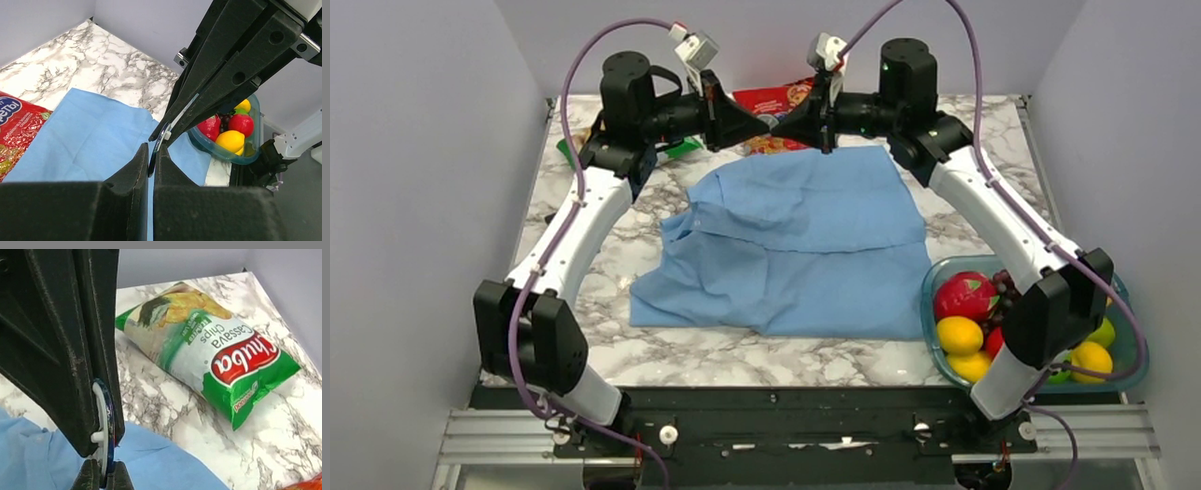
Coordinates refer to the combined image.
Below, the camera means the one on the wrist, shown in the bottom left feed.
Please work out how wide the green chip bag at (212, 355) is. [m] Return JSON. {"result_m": 0.131}
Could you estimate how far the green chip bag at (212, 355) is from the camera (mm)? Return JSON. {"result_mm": 517}
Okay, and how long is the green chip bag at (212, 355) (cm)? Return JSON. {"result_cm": 23.0}
